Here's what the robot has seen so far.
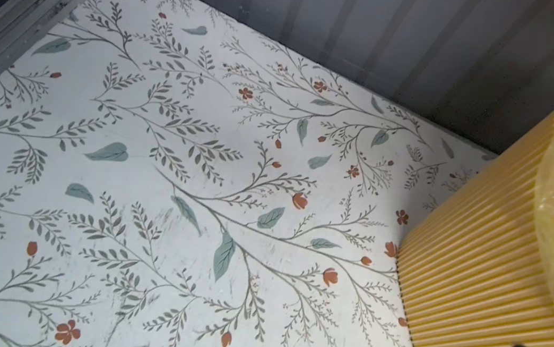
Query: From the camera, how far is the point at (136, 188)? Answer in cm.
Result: ~32.6 centimetres
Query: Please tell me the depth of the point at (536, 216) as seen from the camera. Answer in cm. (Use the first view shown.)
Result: ~17.1 centimetres
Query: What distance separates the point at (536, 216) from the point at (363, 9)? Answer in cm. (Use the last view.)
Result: ~30.0 centimetres
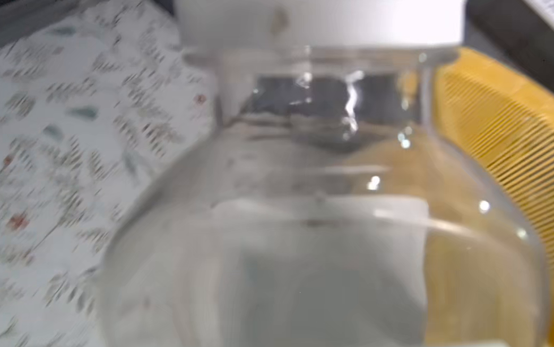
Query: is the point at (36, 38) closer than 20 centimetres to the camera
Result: Nope
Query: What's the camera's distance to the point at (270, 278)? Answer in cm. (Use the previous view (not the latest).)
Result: ~31.8 centimetres
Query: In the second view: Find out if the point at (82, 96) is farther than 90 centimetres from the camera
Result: Nope
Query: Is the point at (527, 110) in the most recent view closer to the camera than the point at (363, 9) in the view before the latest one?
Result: Yep
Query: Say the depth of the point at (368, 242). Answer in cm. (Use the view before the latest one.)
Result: ~35.7 centimetres
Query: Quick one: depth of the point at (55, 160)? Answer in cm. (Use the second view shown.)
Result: ~41.5 centimetres
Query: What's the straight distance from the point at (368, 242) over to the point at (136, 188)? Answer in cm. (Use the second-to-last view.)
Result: ~22.1 centimetres
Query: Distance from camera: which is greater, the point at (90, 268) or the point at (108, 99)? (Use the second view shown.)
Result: The point at (108, 99)
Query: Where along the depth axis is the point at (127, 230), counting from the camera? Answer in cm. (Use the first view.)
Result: ~31.0 centimetres
